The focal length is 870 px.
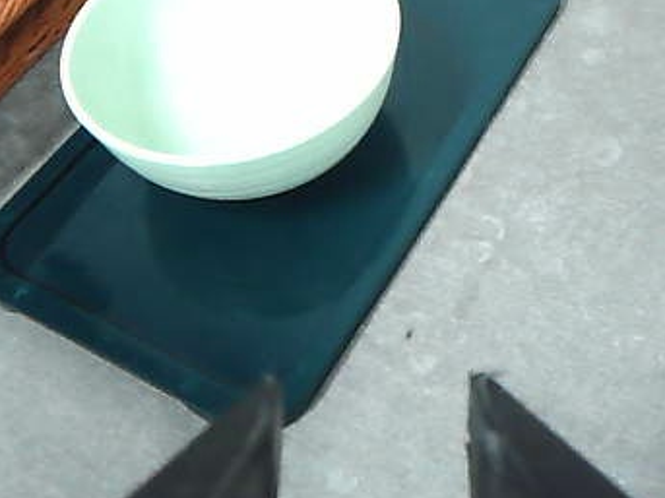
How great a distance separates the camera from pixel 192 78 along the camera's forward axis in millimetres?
392

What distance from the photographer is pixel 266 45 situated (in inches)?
15.56

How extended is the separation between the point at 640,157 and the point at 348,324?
5.65 inches

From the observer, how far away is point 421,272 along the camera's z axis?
346mm

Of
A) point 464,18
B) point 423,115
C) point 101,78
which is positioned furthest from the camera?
point 464,18

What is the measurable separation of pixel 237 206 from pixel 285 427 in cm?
10.0

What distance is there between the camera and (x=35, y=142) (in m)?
0.41

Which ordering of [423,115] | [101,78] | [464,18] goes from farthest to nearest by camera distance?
1. [464,18]
2. [423,115]
3. [101,78]

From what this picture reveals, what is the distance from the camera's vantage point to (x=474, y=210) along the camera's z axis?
359 mm

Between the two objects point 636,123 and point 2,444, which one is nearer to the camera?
point 2,444

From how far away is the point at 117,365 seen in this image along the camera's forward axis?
0.34m

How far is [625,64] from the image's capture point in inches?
15.32

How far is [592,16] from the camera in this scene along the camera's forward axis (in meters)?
0.41

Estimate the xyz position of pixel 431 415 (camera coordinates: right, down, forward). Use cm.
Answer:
(3.5, 5.9, 31.5)

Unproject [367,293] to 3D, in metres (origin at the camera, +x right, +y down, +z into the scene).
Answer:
(0.013, 0.017, 0.337)

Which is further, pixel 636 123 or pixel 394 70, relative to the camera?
pixel 394 70

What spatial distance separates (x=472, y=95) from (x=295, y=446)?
17.1 centimetres

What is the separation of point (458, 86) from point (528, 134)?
0.132ft

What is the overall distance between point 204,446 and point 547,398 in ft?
0.75

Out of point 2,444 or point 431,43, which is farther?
point 431,43

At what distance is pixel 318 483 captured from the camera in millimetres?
308

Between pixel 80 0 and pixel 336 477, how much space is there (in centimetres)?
27.0

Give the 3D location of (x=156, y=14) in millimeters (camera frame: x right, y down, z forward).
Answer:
(-77, -102, 380)
